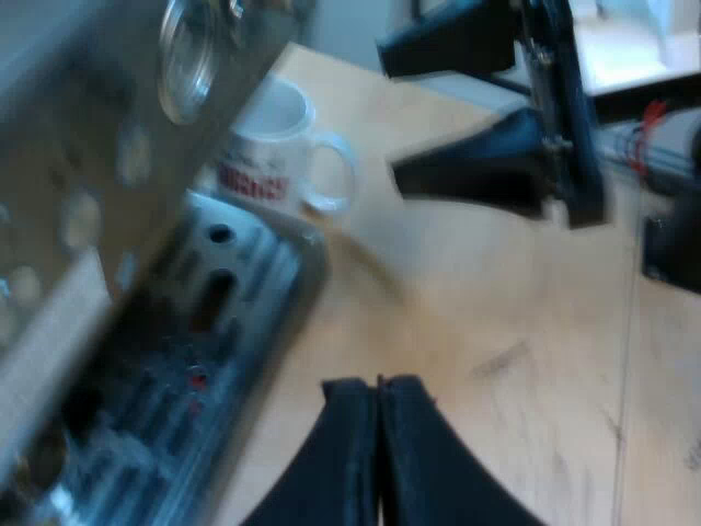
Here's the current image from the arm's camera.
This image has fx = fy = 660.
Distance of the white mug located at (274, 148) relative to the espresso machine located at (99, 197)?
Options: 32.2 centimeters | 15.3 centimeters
32.2 centimeters
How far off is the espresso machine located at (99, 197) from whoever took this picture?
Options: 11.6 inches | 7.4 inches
7.4 inches
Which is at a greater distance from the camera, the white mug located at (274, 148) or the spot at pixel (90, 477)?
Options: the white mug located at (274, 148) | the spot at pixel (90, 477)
the white mug located at (274, 148)
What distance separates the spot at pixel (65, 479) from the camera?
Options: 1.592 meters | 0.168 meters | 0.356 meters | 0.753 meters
0.356 meters
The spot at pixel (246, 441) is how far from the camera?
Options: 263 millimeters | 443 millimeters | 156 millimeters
443 millimeters
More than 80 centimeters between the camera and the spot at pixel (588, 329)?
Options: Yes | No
No
